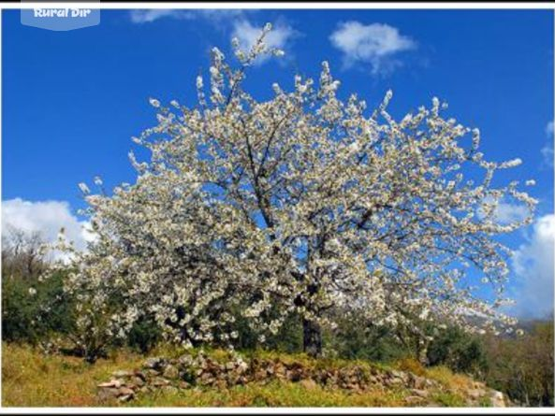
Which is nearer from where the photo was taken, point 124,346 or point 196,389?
point 196,389

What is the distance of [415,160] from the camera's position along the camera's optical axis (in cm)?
1898

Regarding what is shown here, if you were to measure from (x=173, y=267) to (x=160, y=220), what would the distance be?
1366 mm

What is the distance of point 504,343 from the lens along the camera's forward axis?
42865 millimetres

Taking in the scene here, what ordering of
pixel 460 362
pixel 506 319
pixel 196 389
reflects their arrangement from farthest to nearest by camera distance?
pixel 460 362 → pixel 506 319 → pixel 196 389

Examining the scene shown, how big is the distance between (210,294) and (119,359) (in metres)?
9.70

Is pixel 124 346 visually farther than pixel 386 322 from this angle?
Yes

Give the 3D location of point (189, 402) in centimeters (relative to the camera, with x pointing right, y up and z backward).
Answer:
(-197, -435, -1497)

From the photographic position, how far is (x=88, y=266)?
19.9 metres

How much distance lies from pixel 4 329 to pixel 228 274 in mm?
17116

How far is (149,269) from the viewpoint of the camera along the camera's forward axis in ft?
60.7

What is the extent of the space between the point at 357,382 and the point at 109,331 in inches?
281

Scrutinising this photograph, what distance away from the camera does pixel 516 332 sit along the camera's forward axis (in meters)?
19.1

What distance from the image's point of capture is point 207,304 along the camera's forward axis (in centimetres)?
1739

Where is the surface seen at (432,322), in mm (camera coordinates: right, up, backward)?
(5011, -3713, -21606)

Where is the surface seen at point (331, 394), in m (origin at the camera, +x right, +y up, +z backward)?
(1.29, -4.46, -15.97)

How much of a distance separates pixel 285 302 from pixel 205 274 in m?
2.46

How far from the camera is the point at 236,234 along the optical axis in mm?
17891

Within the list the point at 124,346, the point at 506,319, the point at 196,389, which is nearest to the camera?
the point at 196,389

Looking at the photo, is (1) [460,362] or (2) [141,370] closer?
(2) [141,370]

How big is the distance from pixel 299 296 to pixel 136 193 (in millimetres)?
5788

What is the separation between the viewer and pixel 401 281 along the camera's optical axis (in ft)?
62.8

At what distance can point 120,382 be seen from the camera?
1589cm
